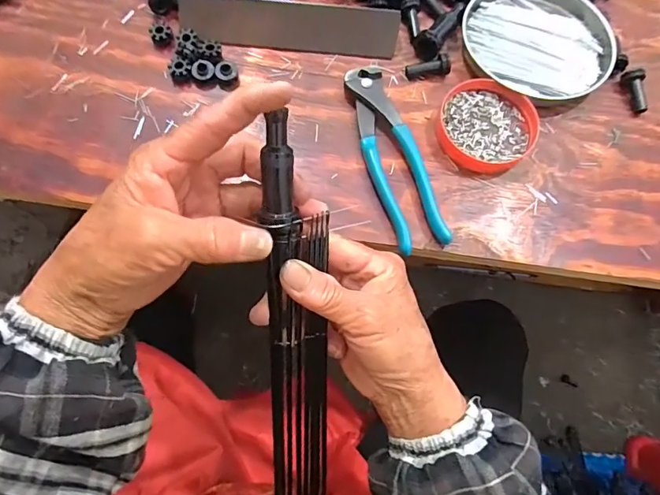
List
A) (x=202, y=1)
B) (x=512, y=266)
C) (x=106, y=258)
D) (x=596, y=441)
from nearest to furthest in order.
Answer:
(x=106, y=258) → (x=512, y=266) → (x=202, y=1) → (x=596, y=441)

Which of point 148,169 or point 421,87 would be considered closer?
point 148,169

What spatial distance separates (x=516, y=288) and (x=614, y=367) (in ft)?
0.956

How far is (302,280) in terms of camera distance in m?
0.255

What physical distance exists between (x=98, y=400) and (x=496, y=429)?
22.8cm

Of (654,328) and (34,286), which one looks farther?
(654,328)

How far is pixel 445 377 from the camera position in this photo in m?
0.272

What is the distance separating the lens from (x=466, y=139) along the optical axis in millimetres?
367

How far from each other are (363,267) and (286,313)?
5.6 cm

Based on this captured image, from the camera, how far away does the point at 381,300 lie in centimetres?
26.1

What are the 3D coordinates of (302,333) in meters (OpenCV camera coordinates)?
(-0.018, 0.056, 0.284)

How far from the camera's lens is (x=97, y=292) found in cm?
22.4

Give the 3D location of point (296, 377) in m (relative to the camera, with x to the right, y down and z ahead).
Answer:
(-0.022, 0.086, 0.291)

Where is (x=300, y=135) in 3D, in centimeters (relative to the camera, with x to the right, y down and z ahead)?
(-2.4, -9.3, 36.5)

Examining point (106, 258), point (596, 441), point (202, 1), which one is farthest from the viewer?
point (596, 441)

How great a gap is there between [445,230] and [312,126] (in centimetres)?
14.0

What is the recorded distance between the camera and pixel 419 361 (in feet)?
0.861

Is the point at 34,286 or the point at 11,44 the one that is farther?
the point at 11,44

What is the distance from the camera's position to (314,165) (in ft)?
1.173

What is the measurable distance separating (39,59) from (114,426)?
322mm

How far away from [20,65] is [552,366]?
115.3 cm

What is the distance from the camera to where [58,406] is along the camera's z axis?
0.217m

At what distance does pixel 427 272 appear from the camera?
1137 millimetres
